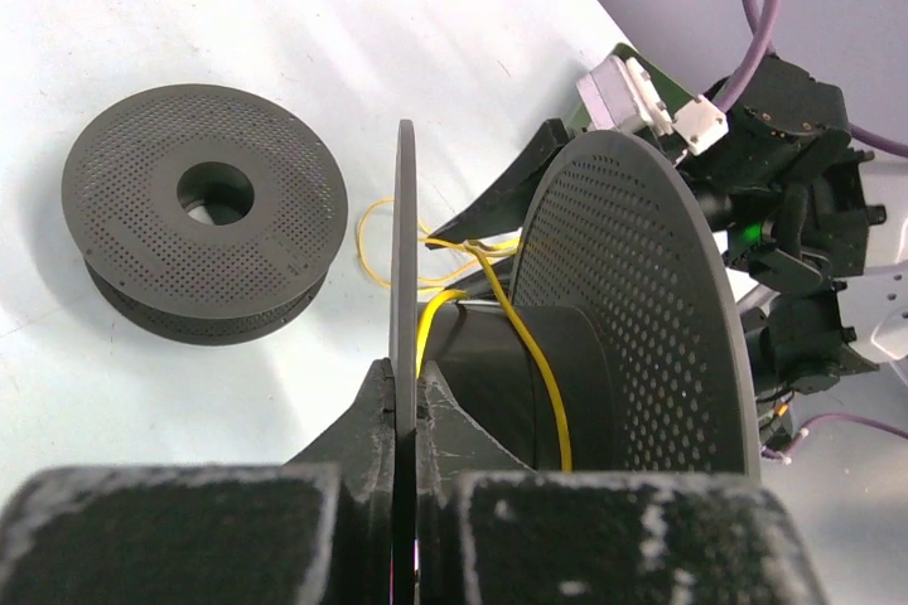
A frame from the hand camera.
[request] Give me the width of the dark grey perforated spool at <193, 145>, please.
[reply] About 193 mm.
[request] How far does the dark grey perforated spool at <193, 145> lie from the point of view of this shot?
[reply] It's about 406 mm away.
